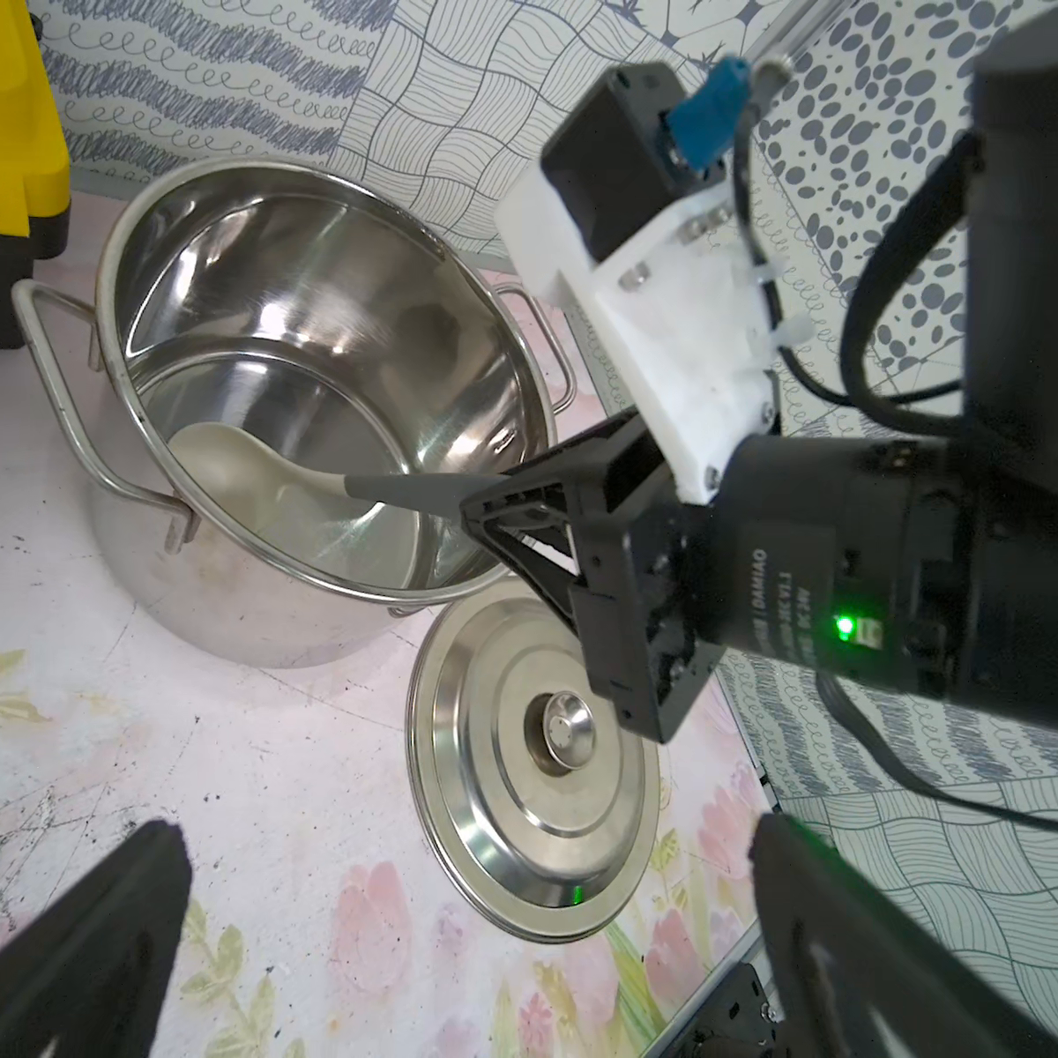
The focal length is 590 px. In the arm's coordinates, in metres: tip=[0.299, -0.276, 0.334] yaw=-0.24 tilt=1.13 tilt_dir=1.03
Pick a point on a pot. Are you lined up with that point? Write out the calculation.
Pot: at (288, 314)
Going straight down, the gripper lands at: (161, 902)
Error right in the picture ≈ -0.011 m, ignoring height (the point only appears right of the landing spot because of the viewpoint)
Error up in the picture ≈ 0.363 m
Picture right, in the arm's axes = (cos(yaw), sin(yaw)) = (cos(-0.24), sin(-0.24)) = (0.971, -0.238)
Picture up, in the arm's axes = (-sin(yaw), cos(yaw)) = (0.238, 0.971)
Move = error right × picture right + error up × picture up = -0.011 × (0.971, -0.238) + 0.363 × (0.238, 0.971) = (0.076, 0.355) m
Goal = tip + move = (0.299, -0.276) + (0.076, 0.355) = (0.375, 0.079) m
Distance to move = √(0.076² + 0.355²) = 0.363 m
Lined up (within 0.02 m)? 0.363 ≥ 0.02, so no
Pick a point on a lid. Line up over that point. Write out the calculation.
Lid: at (535, 784)
Going straight down, the gripper lands at: (161, 902)
Error right in the picture ≈ 0.250 m
Error up in the picture ≈ 0.075 m
Picture right, in the arm's axes = (cos(yaw), sin(yaw)) = (cos(-0.24), sin(-0.24)) = (0.971, -0.238)
Picture up, in the arm's axes = (-sin(yaw), cos(yaw)) = (0.238, 0.971)
Move = error right × picture right + error up × picture up = 0.250 × (0.971, -0.238) + 0.075 × (0.238, 0.971) = (0.261, 0.013) m
Goal = tip + move = (0.299, -0.276) + (0.261, 0.013) = (0.560, -0.263) m
Distance to move = √(0.261² + 0.013²) = 0.261 m
Lined up before the move (within 0.02 m)? 0.261 ≥ 0.02, so no
